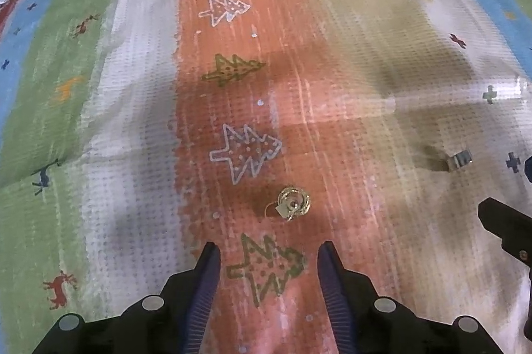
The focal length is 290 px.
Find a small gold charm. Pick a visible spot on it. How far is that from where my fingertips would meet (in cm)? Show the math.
Where the fingertips would meet: at (267, 254), depth ≈ 13.1 cm
Small gold charm: at (293, 201), depth ≈ 15.9 cm
Ahead = object depth − fingertip depth = 15.9 − 13.1 = 2.8 cm
Right of the fingertips ≈ 1.4 cm
Down from the fingertips ≈ -2.2 cm
Straight-line distance = √(ahead² + right² + down²) = √(2.8² + 1.4² + (-2.2)²) = 3.8 cm
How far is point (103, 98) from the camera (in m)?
0.182
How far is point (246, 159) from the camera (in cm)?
16.7
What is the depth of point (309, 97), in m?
0.176
